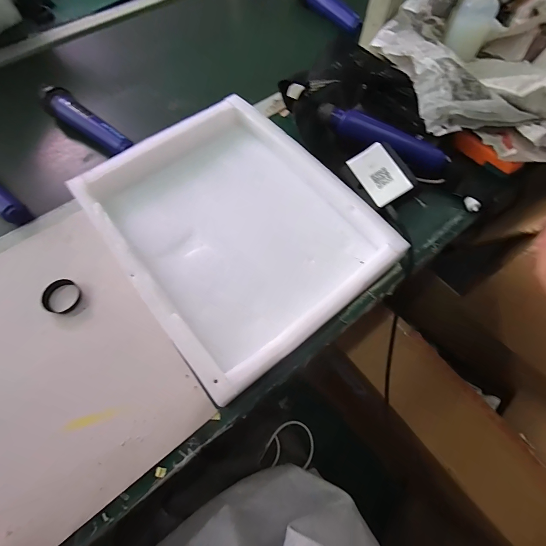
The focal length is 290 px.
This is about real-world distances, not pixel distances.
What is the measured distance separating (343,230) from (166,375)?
0.279 metres

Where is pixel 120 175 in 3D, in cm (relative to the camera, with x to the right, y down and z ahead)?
(-21.1, -13.4, 40.3)

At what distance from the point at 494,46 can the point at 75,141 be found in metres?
0.783

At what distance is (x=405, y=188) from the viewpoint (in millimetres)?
391

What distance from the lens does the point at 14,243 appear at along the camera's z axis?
0.414 m

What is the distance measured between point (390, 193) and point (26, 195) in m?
0.567

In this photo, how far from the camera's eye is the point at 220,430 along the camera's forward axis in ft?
1.032

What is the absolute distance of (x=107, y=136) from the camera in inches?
17.92

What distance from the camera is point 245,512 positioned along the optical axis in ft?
1.130

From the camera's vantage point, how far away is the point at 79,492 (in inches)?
11.52

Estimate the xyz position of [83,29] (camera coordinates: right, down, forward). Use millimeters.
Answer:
(-406, -520, 621)

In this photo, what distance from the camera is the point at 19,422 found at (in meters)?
0.332

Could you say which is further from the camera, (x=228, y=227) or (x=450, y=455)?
(x=450, y=455)

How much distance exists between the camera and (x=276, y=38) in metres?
0.921

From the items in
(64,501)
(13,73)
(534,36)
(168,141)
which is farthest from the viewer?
(13,73)

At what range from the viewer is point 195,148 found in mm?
429

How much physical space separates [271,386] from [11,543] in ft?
0.944

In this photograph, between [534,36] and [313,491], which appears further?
[534,36]

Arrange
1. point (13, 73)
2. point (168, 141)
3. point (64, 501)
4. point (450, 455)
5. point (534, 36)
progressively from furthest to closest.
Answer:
1. point (13, 73)
2. point (534, 36)
3. point (450, 455)
4. point (168, 141)
5. point (64, 501)

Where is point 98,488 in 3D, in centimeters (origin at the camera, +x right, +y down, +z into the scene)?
(-17.7, 21.8, 29.5)

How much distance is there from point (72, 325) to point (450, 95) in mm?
581

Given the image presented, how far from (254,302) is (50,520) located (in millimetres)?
294

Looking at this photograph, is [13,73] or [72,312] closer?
[72,312]
